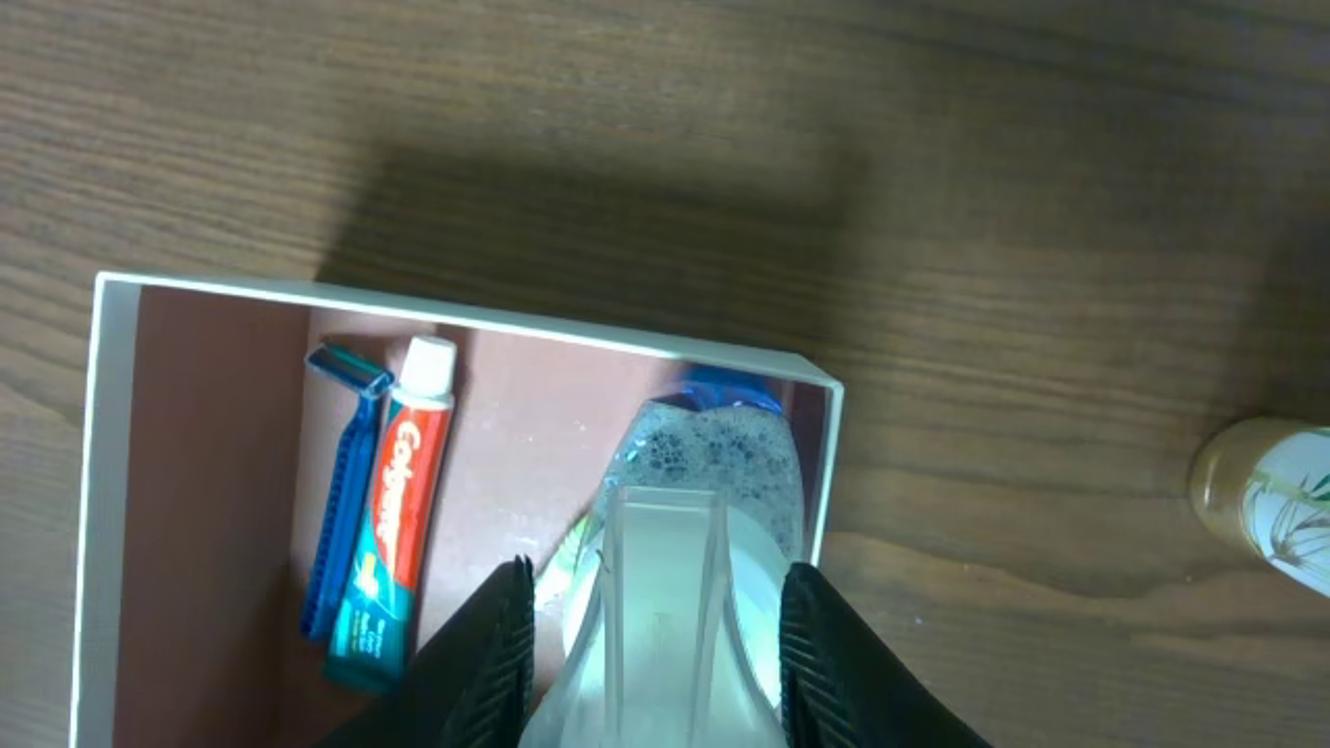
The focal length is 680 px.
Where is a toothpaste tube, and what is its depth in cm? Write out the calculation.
Location: (366, 647)
Opposite edges: (367, 506), (428, 519)
Size in the image = √((428 − 367)² + (519 − 506)²) = 62 px
Real size ≈ 2.2 cm
Depth = focal length × real size / size in the image = 680 × 2.2 / 62 = 24.1 cm
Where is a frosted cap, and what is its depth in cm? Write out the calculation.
Location: (431, 354)
Opposite edges: (423, 395), (434, 337)
Size in the image = √((434 − 423)² + (395 − 337)²) = 59 px
Real size ≈ 2.1 cm
Depth = focal length × real size / size in the image = 680 × 2.1 / 59 = 24.2 cm
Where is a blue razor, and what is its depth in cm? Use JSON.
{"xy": [329, 360], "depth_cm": 25.1}
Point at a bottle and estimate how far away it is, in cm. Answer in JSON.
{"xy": [1262, 464], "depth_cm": 20.8}
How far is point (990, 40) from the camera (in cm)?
22.9
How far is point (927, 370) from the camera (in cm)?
24.2
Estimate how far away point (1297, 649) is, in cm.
23.8
